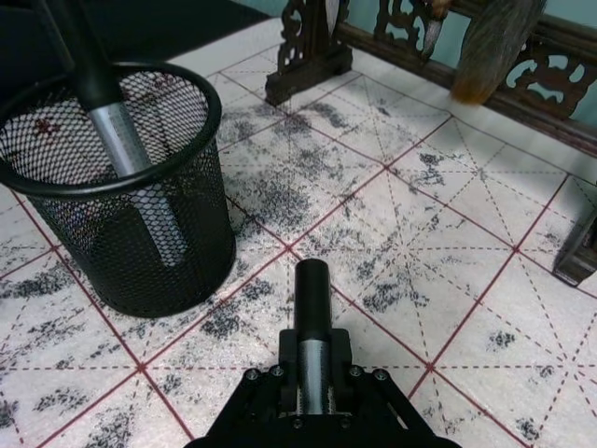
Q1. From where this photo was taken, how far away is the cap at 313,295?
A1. 6.5 in.

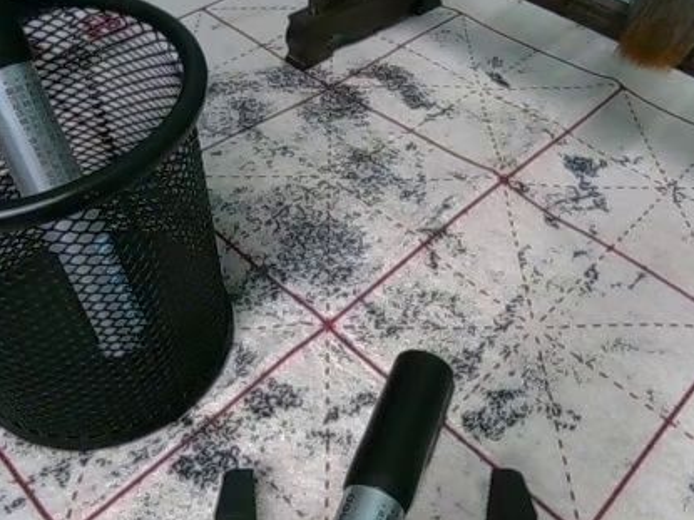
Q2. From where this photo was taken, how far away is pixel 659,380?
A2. 8.1 in.

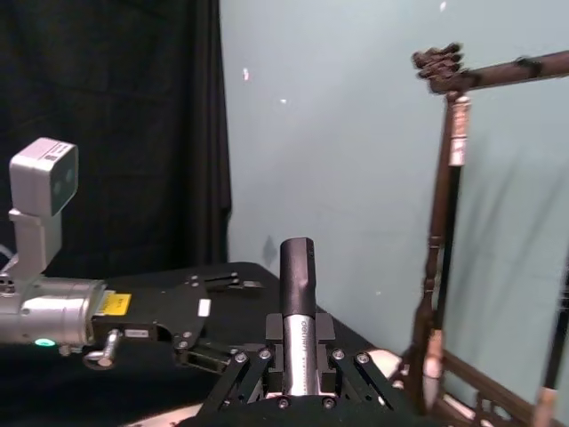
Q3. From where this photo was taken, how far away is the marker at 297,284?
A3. 6.3 in.

